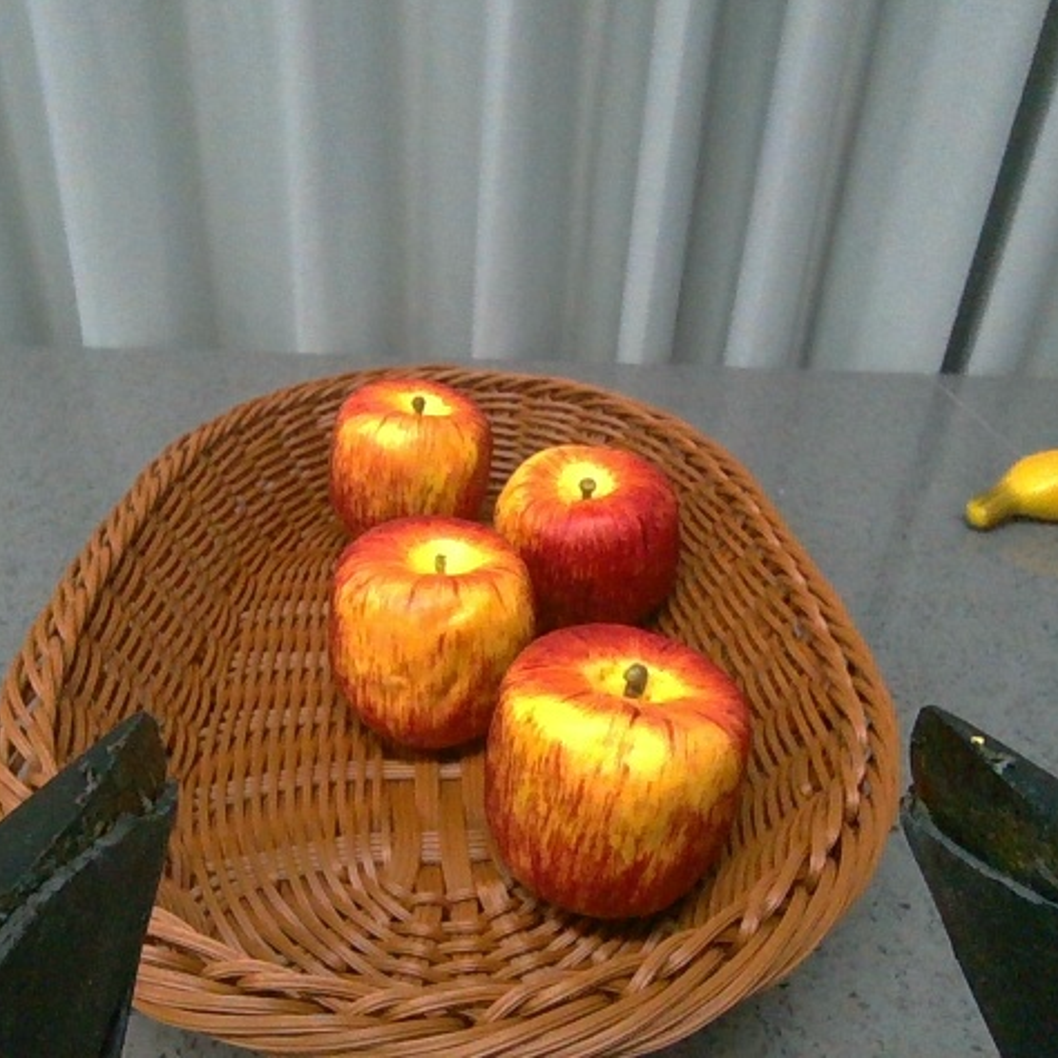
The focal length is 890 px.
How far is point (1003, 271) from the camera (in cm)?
62.9
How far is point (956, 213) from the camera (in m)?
0.60
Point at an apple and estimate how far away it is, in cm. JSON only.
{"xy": [617, 739], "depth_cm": 20.3}
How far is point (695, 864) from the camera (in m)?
0.21
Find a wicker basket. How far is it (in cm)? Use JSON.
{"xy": [340, 914], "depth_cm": 23.6}
